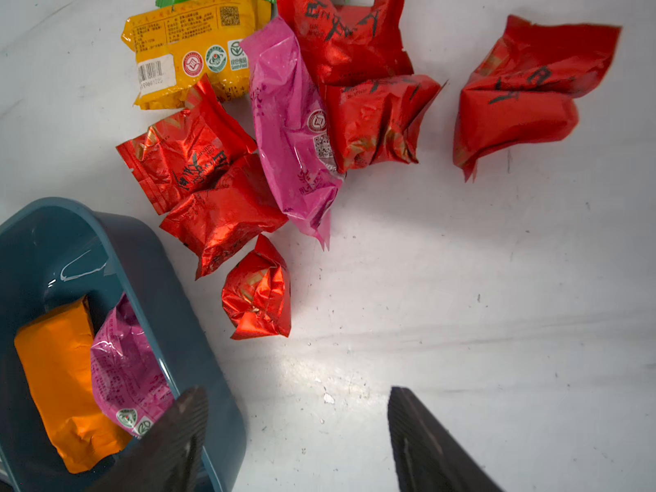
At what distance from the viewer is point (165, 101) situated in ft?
0.625

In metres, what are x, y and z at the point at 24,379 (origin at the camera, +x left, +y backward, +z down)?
(0.248, -0.200, 0.102)

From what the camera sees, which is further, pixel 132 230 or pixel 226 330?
pixel 226 330

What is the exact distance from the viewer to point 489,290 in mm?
190

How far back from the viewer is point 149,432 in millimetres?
67

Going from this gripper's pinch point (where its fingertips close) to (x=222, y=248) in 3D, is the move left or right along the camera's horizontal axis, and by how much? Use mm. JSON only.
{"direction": "left", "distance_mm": 64}

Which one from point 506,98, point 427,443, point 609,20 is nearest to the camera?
point 427,443

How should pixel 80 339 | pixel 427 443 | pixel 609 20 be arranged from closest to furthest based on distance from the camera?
pixel 427 443, pixel 609 20, pixel 80 339

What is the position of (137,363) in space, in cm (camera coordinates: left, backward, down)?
(14.2, -19.1, 8.1)

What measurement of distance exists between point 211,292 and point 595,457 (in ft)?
0.902

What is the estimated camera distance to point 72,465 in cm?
19.9

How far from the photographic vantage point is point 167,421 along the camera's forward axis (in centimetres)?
7.1

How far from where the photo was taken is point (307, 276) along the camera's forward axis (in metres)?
0.207

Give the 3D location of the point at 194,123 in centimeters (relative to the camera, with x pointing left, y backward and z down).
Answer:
(8.7, -17.1, -7.4)

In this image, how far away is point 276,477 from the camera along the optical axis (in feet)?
0.725

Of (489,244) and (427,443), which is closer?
(427,443)

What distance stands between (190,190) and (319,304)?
12.3 cm

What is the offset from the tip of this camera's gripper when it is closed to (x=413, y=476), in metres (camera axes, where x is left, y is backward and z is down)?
(-0.034, 0.012, 0.012)

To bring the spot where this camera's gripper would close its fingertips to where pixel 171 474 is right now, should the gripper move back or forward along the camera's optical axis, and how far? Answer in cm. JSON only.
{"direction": "back", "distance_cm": 2.3}

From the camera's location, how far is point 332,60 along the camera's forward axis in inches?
6.23

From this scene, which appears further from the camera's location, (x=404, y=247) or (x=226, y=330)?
(x=226, y=330)

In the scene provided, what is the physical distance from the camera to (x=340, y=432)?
0.695 feet

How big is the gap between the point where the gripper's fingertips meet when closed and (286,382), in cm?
13.2

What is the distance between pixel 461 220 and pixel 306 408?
0.559 ft

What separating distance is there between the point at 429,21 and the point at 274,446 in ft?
1.015

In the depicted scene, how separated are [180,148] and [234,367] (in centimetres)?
16.1

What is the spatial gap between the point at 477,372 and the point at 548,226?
9.7cm
